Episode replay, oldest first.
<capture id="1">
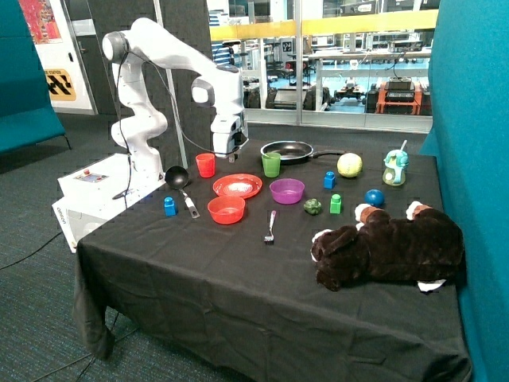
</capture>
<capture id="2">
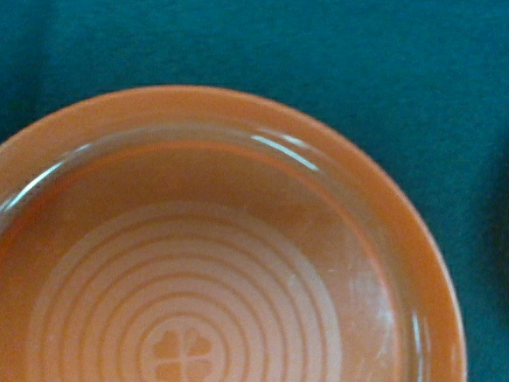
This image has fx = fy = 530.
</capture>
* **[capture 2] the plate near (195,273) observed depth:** 7.5 inches.
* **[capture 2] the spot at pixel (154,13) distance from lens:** 7.6 inches.
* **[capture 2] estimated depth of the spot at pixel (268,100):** 6.8 inches.
